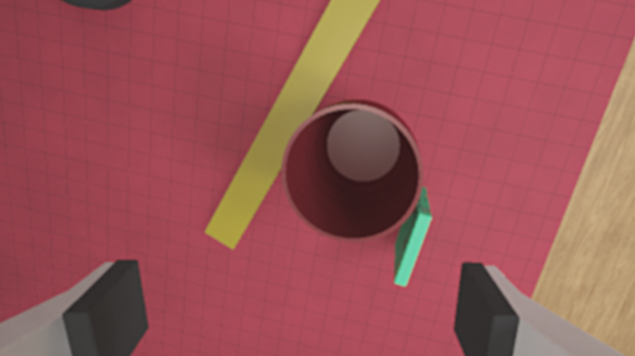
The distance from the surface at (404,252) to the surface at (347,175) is 0.09 m.
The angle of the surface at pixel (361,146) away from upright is 90 deg.
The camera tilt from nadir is 18 deg.
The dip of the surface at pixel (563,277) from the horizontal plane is 0 deg.
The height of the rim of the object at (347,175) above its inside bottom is 0.09 m.
